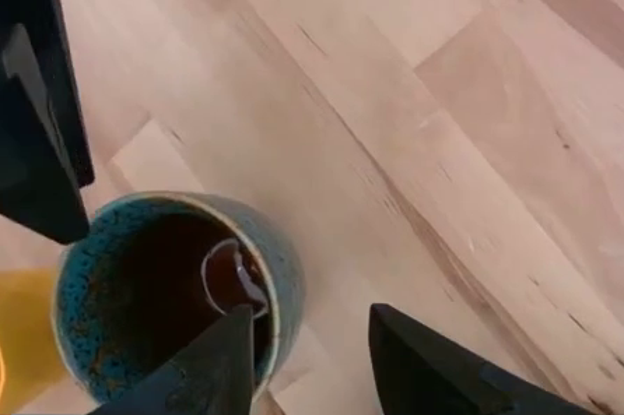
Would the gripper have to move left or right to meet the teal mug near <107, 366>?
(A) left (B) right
(A)

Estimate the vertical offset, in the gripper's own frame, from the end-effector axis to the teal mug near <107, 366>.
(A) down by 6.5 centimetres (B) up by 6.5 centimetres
(A)

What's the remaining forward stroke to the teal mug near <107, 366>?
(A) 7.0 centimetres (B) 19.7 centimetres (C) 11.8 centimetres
(A)

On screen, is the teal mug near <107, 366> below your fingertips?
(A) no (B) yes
(B)

